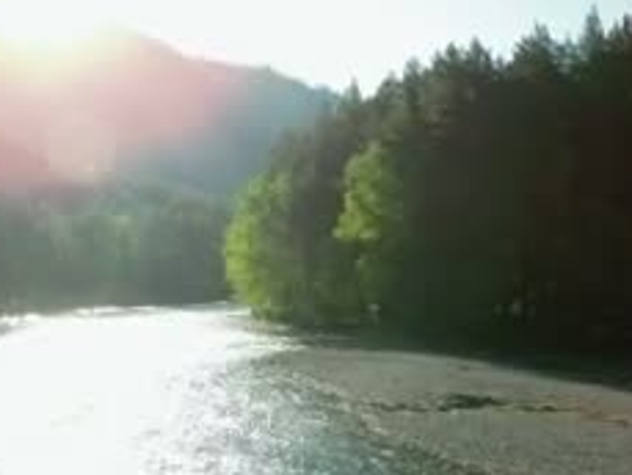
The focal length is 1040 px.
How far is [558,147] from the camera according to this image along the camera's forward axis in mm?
74994

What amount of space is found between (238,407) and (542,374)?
743 inches

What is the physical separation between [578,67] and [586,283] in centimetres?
1663

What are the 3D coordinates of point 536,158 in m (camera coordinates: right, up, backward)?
(15.10, 5.48, -76.89)

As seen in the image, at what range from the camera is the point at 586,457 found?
34.4m

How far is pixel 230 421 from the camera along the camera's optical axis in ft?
139

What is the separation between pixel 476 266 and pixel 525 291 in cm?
388

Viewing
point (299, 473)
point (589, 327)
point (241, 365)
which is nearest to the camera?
point (299, 473)

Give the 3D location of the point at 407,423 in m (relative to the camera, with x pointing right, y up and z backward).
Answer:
(3.38, -7.17, -41.07)

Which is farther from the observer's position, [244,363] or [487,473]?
[244,363]

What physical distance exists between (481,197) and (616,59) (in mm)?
12819

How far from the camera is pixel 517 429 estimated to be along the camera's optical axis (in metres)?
39.4

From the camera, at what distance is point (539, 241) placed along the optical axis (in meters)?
75.6

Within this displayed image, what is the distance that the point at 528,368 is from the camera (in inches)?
2374

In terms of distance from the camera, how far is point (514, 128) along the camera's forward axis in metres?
79.4

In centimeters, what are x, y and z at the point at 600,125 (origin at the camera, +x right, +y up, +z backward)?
(1859, 743, -7411)

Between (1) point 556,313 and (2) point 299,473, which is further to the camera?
(1) point 556,313

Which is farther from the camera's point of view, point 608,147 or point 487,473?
point 608,147

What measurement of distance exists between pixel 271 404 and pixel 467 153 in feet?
126

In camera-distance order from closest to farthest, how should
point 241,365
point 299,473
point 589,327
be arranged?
point 299,473, point 241,365, point 589,327

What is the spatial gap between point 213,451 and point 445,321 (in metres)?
47.6

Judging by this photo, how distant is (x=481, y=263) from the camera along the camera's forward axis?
78616 millimetres

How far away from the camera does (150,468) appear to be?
33.4 m
